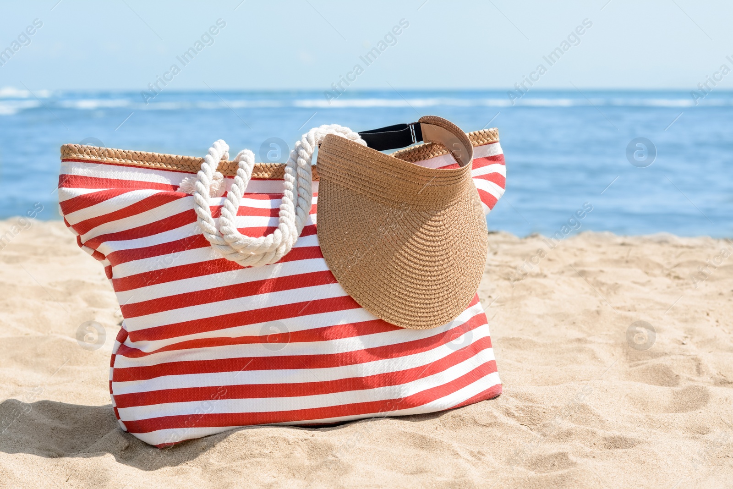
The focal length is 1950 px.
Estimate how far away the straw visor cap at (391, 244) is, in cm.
199.3
